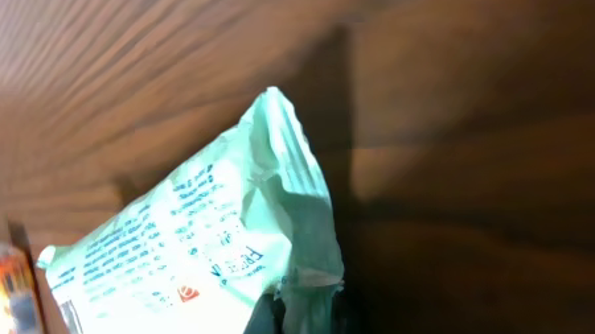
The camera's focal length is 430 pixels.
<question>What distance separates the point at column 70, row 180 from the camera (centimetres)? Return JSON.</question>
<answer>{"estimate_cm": 19.3}</answer>
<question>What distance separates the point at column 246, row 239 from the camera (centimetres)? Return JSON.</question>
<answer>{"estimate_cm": 9.0}</answer>
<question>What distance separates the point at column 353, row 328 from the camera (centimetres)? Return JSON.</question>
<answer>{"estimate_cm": 7.6}</answer>
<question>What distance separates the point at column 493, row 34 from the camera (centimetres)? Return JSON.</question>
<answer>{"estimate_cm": 6.2}</answer>
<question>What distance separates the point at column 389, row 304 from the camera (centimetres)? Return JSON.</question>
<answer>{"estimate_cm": 8.4}</answer>
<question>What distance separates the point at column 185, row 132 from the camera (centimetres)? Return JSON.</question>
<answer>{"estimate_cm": 12.1}</answer>
